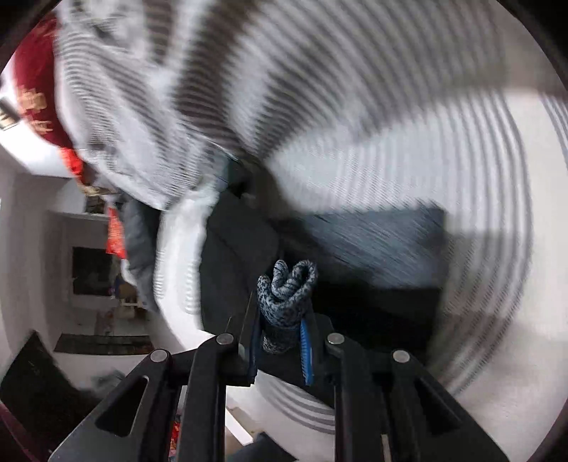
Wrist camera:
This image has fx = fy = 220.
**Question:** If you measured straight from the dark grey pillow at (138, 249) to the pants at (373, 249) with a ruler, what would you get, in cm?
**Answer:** 94.2 cm

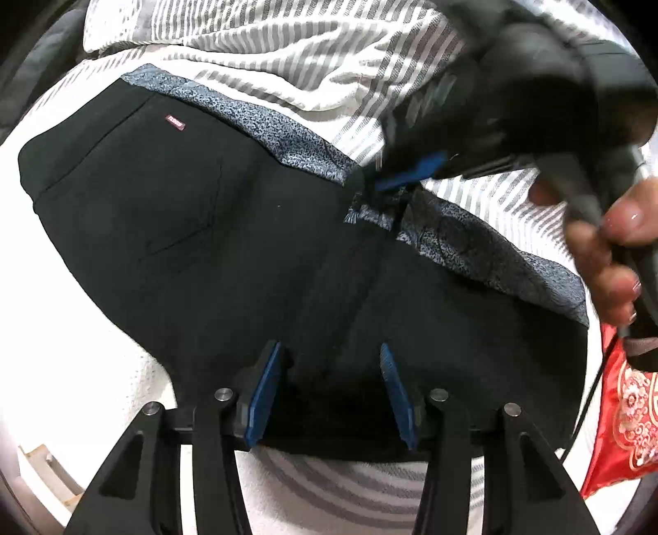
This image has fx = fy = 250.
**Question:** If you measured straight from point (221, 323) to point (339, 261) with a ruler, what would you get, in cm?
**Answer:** 7.9 cm

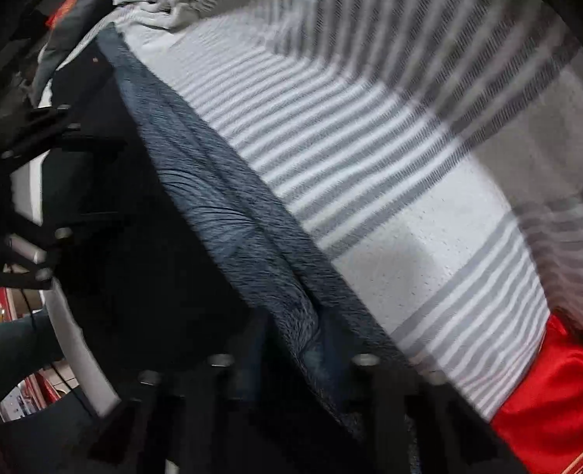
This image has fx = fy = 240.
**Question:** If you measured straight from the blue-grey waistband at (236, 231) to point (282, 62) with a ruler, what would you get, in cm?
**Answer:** 14.7 cm

